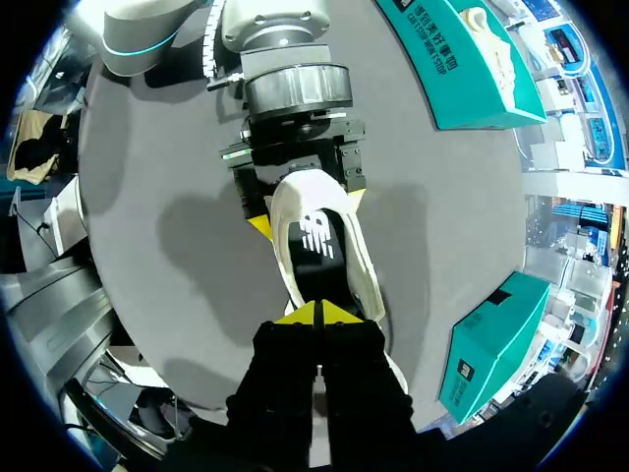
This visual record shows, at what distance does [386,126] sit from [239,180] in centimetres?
21.5

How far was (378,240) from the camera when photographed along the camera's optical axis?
0.28m

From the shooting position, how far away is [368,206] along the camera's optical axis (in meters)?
0.27

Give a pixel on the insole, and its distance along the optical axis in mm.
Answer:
(313, 241), 214 mm

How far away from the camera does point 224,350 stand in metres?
0.26

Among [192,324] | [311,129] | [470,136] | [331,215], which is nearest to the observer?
[311,129]

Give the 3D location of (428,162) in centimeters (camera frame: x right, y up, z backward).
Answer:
(17.5, 10.0, -28.1)

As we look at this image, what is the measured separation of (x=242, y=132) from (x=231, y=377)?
1.199ft

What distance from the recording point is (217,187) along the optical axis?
0.23m

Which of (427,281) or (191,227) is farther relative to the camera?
(427,281)

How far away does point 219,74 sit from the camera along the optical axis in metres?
0.20

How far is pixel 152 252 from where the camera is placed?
220 millimetres

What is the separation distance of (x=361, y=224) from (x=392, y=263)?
79 millimetres

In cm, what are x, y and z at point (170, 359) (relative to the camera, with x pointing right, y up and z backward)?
(-25.7, -23.2, -24.2)

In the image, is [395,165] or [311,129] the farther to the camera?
[395,165]

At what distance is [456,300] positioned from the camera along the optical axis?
0.34 metres

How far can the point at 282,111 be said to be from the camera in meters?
0.10

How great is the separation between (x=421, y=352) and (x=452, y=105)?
458 millimetres
